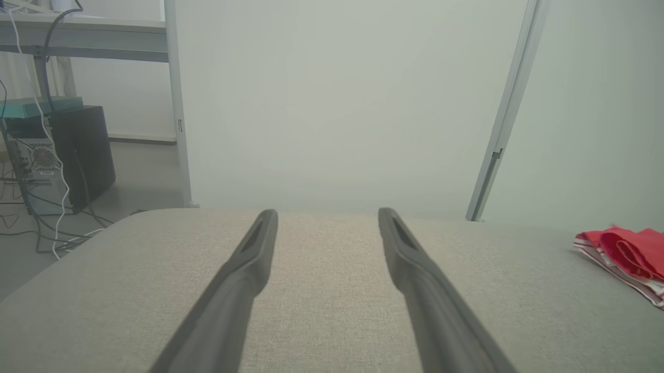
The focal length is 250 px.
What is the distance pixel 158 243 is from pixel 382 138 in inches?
25.71

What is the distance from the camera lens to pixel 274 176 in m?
0.824

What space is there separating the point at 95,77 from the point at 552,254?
3.596 metres

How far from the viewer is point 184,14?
65.0 centimetres

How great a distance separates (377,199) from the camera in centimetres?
87.7

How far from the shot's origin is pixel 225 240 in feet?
1.340

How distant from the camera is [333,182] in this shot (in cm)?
84.6

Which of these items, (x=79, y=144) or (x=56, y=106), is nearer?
(x=56, y=106)

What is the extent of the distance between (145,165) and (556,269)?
8.591 ft

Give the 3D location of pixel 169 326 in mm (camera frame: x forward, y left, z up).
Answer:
(257, 168, -134)

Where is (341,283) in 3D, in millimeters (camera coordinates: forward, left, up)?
(337, -12, -114)

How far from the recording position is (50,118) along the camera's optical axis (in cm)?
92.1

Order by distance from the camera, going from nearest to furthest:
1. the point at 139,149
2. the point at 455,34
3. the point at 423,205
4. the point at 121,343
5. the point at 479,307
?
the point at 121,343
the point at 479,307
the point at 455,34
the point at 423,205
the point at 139,149

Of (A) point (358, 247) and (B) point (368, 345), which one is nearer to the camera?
(B) point (368, 345)

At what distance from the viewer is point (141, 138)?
8.682 ft

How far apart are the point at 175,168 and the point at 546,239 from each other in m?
2.411

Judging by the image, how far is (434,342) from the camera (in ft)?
0.198

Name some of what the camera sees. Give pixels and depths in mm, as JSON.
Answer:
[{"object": "dark computer case", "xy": [78, 151], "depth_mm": 1175}]
